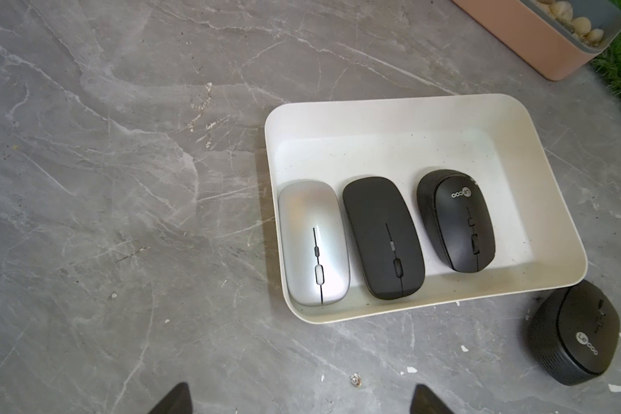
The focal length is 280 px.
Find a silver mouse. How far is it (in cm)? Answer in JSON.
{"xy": [312, 227], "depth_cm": 24.5}
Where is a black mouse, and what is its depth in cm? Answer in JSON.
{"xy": [382, 224], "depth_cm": 25.3}
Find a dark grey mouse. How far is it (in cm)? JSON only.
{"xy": [573, 331], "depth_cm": 24.0}
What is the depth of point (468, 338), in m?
0.255
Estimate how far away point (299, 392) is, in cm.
23.1
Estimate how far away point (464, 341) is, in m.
0.254
